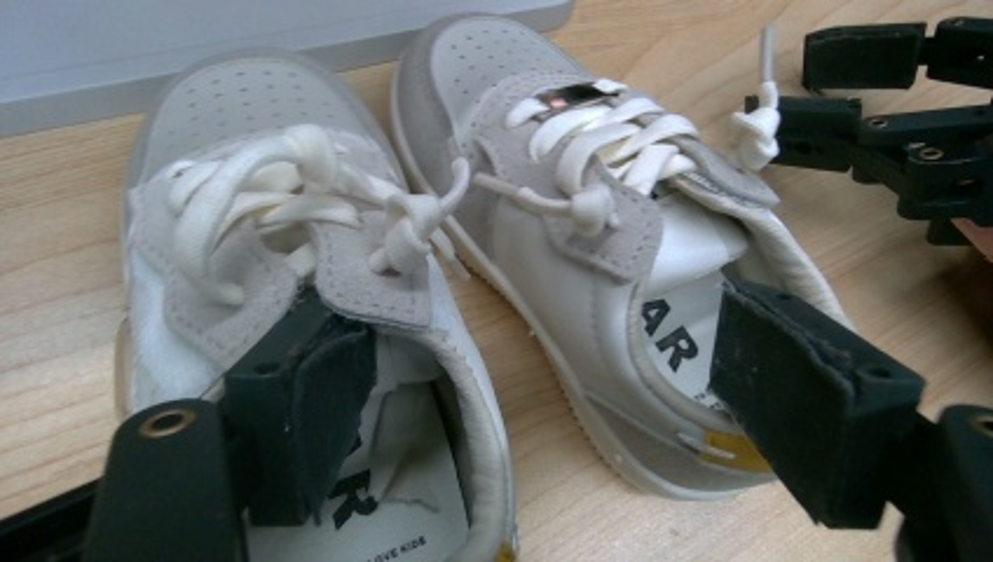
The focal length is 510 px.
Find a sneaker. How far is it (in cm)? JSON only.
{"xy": [607, 221], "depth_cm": 10.3}
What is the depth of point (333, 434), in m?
0.077
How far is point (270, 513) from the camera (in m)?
0.068
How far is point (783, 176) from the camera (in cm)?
20.4
